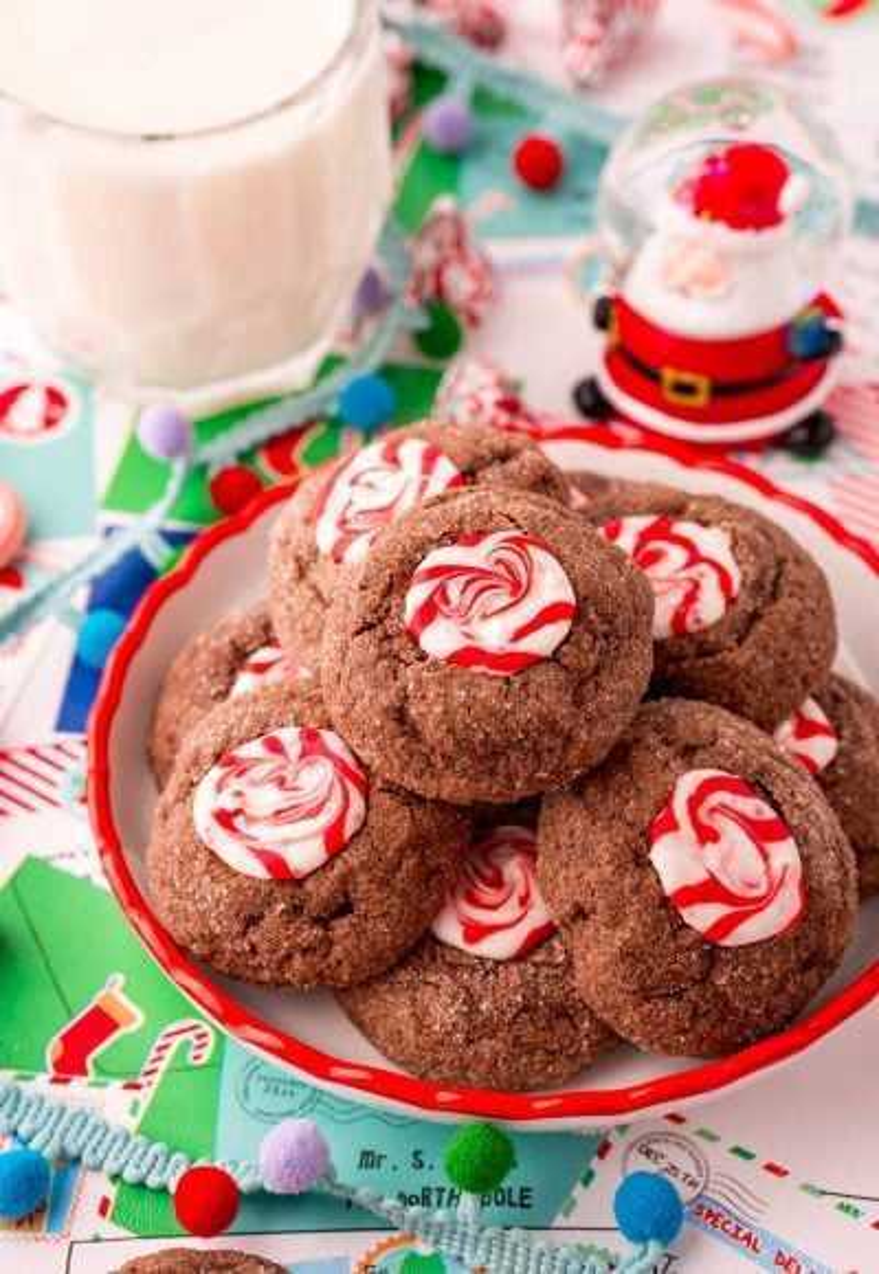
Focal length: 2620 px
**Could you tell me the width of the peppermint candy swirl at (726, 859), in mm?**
30 mm.

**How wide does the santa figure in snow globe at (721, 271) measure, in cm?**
4.4 cm.

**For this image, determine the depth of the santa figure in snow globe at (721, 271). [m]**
0.540 m.

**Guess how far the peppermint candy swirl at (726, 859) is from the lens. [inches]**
16.7 in.

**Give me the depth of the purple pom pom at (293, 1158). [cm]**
43.5 cm.

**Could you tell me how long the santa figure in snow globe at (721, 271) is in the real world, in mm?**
76 mm.

